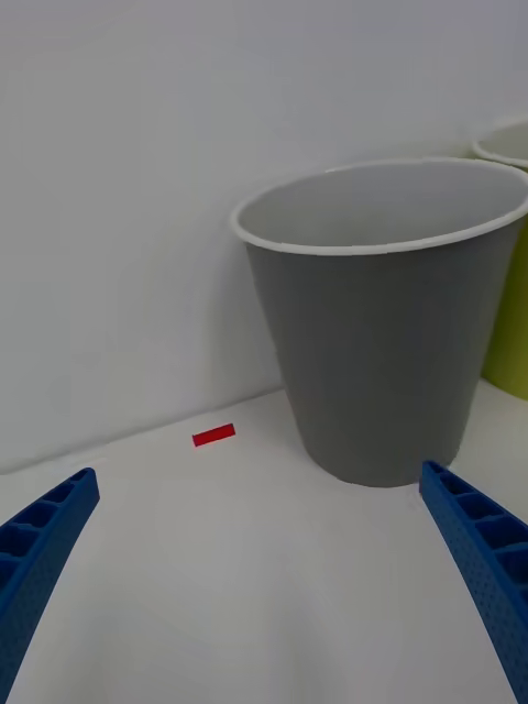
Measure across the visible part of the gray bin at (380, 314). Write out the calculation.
Real size ≈ 26.0 cm
Edge pixels: (368, 164), (459, 444)
Apparent size = √((459 − 368)² + (444 − 164)²) = 294 px
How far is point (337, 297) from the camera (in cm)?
25.6
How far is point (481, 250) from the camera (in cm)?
23.7
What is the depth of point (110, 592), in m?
0.333
